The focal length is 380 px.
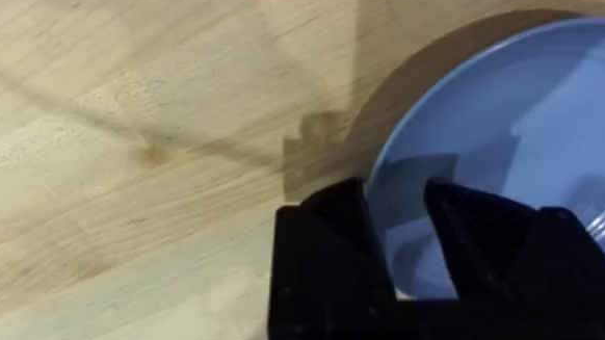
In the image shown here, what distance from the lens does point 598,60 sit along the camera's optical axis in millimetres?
182

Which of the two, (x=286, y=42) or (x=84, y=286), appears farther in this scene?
(x=84, y=286)

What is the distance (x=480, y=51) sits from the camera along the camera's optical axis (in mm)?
187

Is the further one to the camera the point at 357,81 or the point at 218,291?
the point at 218,291

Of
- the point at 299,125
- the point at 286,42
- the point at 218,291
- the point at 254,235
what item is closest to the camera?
the point at 286,42

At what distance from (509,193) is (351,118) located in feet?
0.329

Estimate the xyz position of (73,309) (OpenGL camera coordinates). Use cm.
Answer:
(-14.5, -8.8, -24.3)

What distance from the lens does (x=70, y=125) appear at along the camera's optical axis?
0.183 m

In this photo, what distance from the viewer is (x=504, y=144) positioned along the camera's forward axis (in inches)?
7.79

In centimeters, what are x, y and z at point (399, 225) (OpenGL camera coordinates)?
(5.3, -3.0, -20.5)

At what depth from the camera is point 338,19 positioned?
0.168m

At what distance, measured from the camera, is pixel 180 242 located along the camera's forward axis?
223mm

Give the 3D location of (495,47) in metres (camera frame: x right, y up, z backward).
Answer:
(0.096, 0.061, -0.186)

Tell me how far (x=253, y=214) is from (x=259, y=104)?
0.066 meters

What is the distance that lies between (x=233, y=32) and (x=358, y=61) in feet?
0.192

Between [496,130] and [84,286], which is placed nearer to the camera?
[496,130]

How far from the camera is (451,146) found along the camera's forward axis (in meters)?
0.196

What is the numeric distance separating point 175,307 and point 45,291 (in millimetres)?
77

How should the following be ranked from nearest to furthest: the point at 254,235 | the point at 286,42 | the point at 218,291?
the point at 286,42 → the point at 254,235 → the point at 218,291

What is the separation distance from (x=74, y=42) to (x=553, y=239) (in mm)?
215

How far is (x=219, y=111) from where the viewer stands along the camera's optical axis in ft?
0.606

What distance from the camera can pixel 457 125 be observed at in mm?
192

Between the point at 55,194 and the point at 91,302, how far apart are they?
8.0cm
